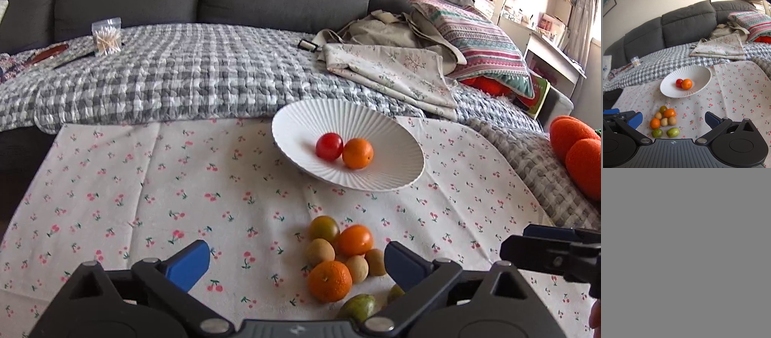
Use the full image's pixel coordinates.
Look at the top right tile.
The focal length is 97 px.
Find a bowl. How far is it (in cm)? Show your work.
Location: (699, 72)
Endpoints: (661, 92), (710, 71)
Size in the image = √((710 - 661)² + (92 - 71)²) = 53 px
Actual size ≈ 21.2 cm
Distance from the camera = focal length · actual size / size in the image = 97 · 21.2 / 53 = 38.8 cm
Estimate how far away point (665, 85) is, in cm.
41.8
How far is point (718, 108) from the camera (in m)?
0.266
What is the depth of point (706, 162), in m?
0.037
